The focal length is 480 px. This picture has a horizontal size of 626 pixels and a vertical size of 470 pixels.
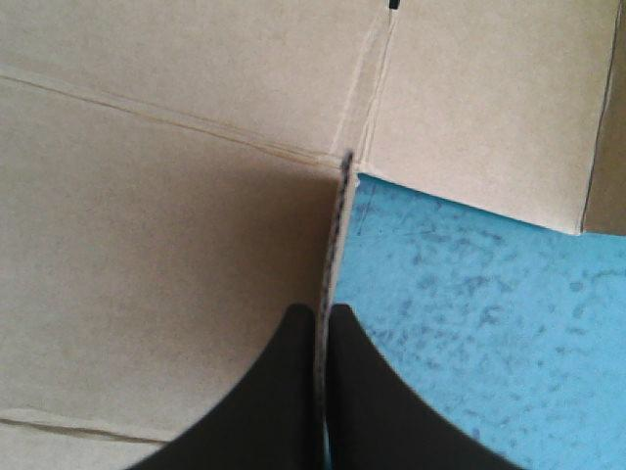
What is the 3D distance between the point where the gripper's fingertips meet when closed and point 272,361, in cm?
3.4

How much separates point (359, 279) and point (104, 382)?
9.5 cm

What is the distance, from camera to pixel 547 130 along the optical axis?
20.7cm

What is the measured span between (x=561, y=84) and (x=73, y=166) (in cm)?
19.5

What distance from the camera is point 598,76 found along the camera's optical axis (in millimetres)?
214

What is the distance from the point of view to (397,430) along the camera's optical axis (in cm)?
6.8

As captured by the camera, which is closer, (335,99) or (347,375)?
(347,375)

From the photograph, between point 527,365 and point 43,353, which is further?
point 527,365

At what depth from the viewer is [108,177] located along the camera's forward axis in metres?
0.158

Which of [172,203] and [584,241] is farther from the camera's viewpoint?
[584,241]

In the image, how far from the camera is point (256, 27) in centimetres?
17.0

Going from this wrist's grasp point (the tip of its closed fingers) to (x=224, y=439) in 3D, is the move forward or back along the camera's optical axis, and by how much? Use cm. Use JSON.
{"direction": "back", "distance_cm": 5.7}

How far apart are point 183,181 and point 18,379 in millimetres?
80

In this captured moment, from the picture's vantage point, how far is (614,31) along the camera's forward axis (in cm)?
21.6

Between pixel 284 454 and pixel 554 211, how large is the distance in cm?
18.6

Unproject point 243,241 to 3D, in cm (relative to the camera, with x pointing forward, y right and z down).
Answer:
(17.2, -2.5, 1.0)

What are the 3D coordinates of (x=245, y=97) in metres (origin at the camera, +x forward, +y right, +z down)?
(0.170, -0.023, -0.040)

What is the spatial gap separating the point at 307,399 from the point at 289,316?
23mm

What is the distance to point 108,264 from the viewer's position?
0.159 m

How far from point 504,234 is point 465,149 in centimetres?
4.0

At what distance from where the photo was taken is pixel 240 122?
170mm

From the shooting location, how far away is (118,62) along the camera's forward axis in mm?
158

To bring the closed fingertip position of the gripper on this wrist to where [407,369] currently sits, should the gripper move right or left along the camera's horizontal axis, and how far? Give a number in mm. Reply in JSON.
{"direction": "right", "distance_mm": 37}

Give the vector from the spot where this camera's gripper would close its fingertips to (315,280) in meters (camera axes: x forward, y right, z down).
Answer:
(0.057, 0.000, -0.007)

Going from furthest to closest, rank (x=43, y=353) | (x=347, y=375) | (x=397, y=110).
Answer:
(x=397, y=110), (x=43, y=353), (x=347, y=375)

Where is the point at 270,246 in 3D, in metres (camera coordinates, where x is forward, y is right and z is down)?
(0.174, -0.015, 0.012)

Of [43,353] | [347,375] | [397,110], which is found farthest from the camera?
[397,110]
